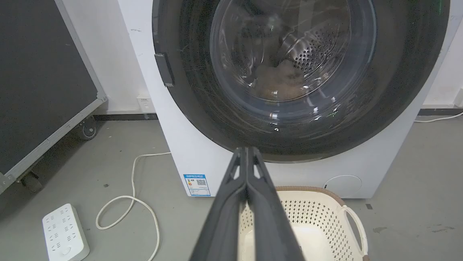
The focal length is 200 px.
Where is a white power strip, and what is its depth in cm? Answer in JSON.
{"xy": [67, 243], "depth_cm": 56.8}
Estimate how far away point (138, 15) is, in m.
0.345
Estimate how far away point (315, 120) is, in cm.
43.3
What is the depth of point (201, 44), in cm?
37.0
